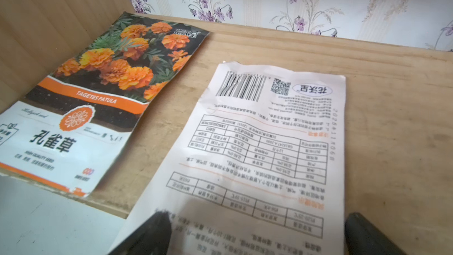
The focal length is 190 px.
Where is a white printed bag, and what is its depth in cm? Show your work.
Location: (262, 152)
Edges: (155, 172), (344, 174)
Apparent span = √((344 − 155)² + (174 − 172)²) = 189 px
True span ≈ 11.5 cm
Depth = focal length × true span ÷ apparent span = 190 × 11.5 ÷ 189 = 11.6 cm
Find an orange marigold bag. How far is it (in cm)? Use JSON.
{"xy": [100, 88], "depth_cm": 15.9}
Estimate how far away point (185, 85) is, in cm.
15.9
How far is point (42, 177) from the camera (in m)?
0.117
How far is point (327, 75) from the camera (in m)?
0.160
